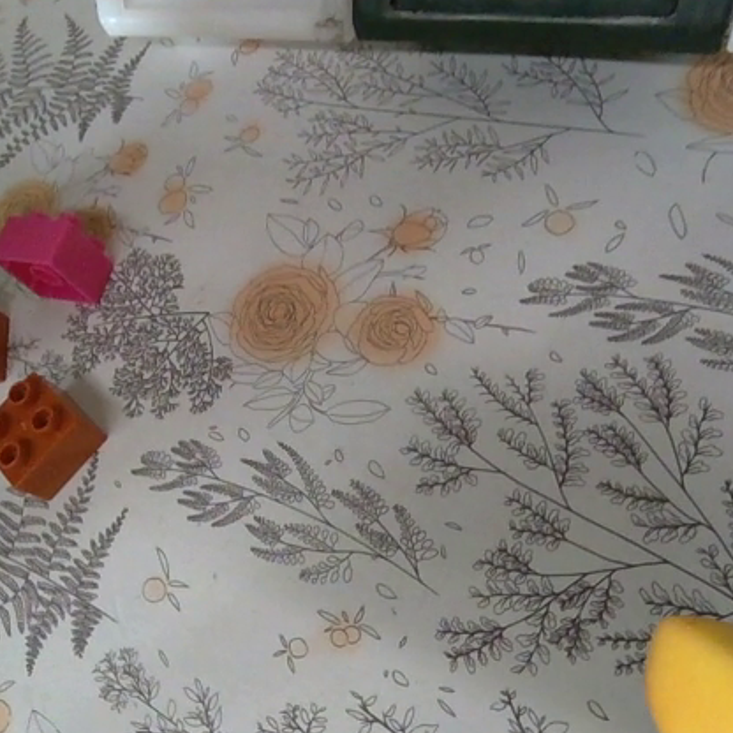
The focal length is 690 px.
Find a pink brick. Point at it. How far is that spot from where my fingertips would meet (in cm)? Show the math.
Where the fingertips would meet: at (306, 658), depth ≈ 9.3 cm
Pink brick: at (48, 254), depth ≈ 25.2 cm
Ahead = object depth - fingertip depth = 25.2 - 9.3 = 15.9 cm
Right of the fingertips ≈ -9.3 cm
Down from the fingertips ≈ -8.8 cm
Total distance = √(ahead² + right² + down²) = √(15.9² + (-9.3)² + (-8.8)²) = 20.4 cm
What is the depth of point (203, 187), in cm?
28.3
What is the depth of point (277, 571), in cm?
21.2
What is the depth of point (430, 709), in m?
0.184
